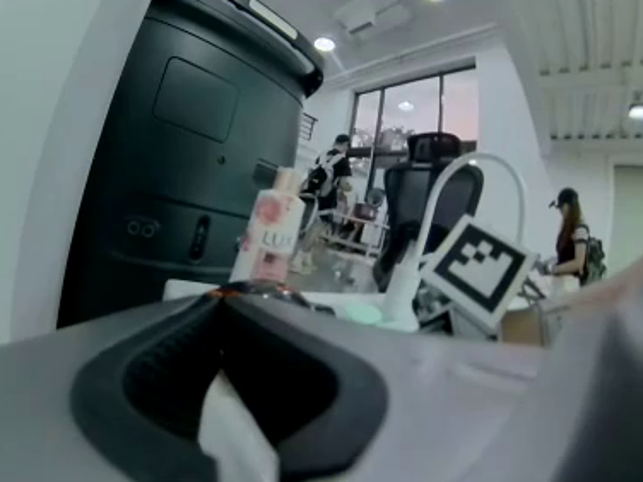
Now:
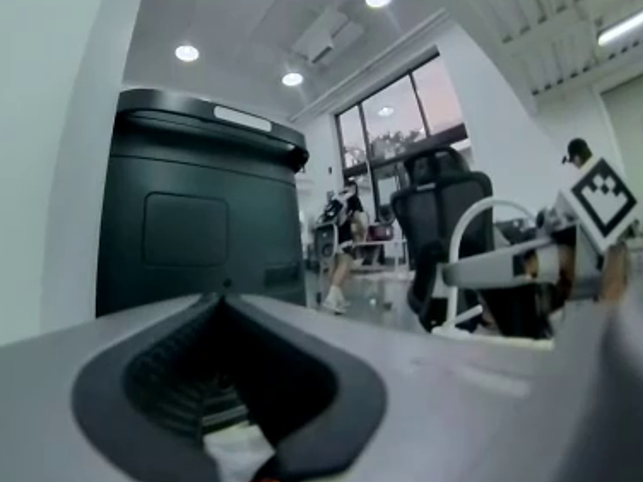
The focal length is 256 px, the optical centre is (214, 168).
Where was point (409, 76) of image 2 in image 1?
[439, 78]
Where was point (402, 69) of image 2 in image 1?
[435, 69]
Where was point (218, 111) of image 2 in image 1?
[253, 4]
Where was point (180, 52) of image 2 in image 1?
out of view
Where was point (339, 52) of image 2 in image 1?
[379, 31]
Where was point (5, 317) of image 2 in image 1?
out of view
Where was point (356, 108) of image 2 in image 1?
[378, 93]
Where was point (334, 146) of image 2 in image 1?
[345, 122]
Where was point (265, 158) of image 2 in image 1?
[283, 69]
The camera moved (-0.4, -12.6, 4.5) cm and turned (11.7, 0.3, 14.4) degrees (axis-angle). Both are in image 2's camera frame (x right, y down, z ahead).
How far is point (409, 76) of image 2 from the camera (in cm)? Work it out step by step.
Same point in image 1: (439, 78)
Lens distortion: too large to triangulate
Depth by eye ~ 488.8 cm
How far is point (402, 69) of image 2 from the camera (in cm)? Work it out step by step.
Same point in image 1: (435, 69)
Lens distortion: too large to triangulate
Depth by eye ~ 485.2 cm
